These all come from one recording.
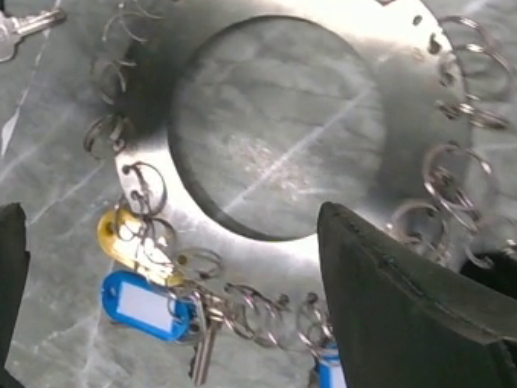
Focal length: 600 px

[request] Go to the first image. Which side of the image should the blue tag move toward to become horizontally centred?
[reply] Right
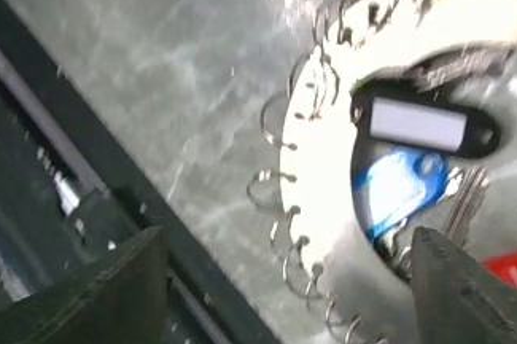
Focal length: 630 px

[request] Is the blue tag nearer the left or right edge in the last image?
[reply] Right
